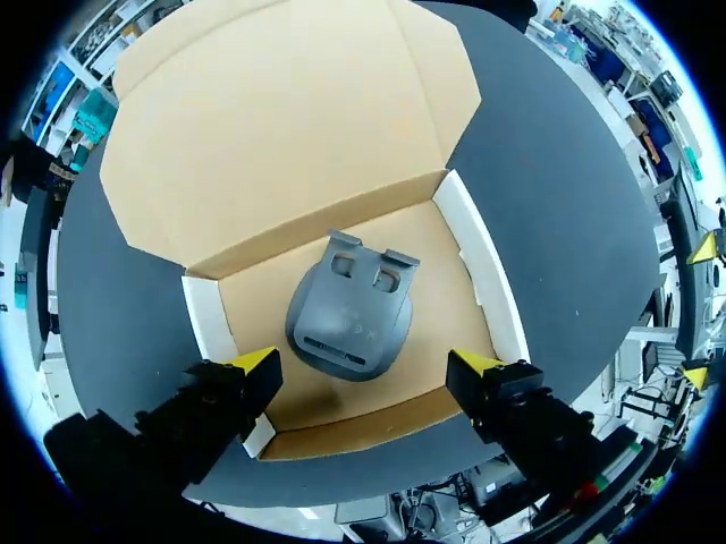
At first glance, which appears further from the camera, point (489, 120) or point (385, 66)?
point (489, 120)

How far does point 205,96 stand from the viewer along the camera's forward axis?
3.34 inches

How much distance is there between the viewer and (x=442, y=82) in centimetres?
10.7

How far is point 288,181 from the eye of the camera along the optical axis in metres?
0.122

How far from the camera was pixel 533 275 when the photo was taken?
164 millimetres

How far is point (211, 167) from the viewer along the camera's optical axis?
105mm

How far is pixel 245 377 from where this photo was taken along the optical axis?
0.241 feet

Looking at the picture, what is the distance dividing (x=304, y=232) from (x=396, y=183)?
0.221 ft

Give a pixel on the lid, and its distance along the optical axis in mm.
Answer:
[285, 113], 103 mm

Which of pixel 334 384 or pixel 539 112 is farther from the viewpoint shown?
pixel 539 112

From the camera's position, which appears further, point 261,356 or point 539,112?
point 539,112

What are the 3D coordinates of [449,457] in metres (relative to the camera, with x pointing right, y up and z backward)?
(0.072, -0.163, -0.146)

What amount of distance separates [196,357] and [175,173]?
0.496ft

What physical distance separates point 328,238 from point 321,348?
0.251 ft

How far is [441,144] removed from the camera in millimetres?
128

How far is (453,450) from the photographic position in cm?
14.7

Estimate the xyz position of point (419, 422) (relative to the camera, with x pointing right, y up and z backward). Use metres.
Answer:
(0.034, -0.097, -0.124)

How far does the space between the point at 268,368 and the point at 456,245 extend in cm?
14.6

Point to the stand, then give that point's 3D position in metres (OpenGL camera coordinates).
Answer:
(349, 319), at (-0.009, -0.032, -0.143)
